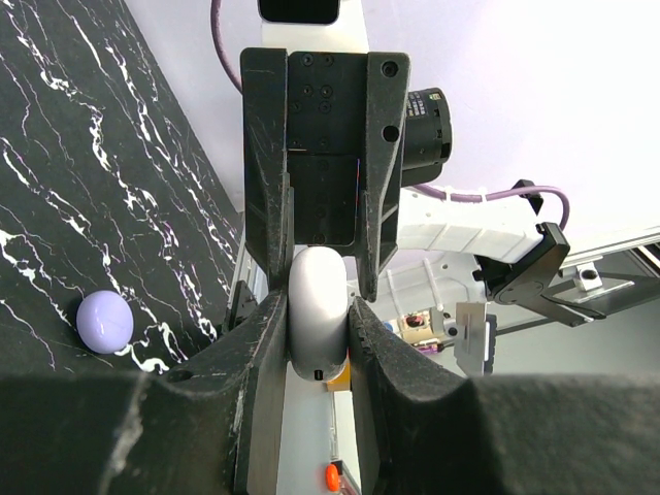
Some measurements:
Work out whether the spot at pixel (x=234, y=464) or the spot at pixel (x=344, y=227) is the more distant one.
The spot at pixel (x=344, y=227).
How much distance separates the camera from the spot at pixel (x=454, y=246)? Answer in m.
0.41 m.
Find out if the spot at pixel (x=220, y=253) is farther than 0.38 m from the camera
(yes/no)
Yes.
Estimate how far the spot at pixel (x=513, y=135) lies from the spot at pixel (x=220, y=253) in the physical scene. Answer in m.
0.53 m.
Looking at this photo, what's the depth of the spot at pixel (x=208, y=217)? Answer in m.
0.60 m.
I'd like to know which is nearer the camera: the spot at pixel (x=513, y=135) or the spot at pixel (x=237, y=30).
The spot at pixel (x=237, y=30).
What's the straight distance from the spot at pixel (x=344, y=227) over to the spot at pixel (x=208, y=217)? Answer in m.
0.41 m.
